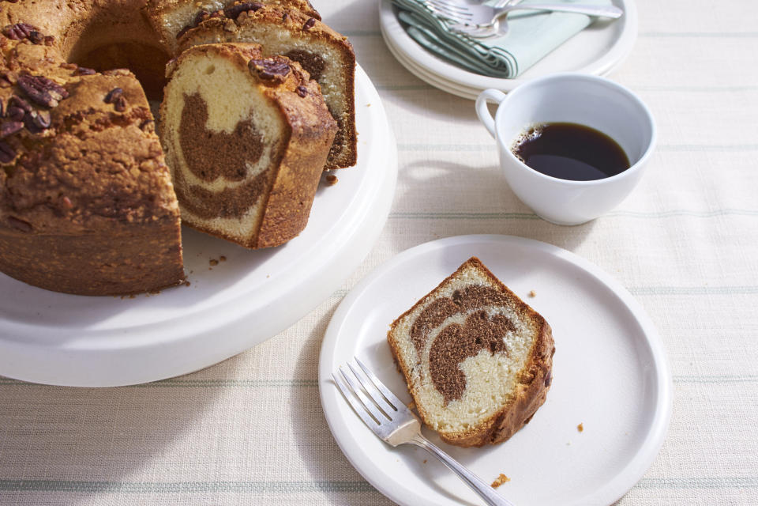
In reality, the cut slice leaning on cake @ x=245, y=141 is 0.083 m wide.
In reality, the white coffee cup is 0.091 m wide.
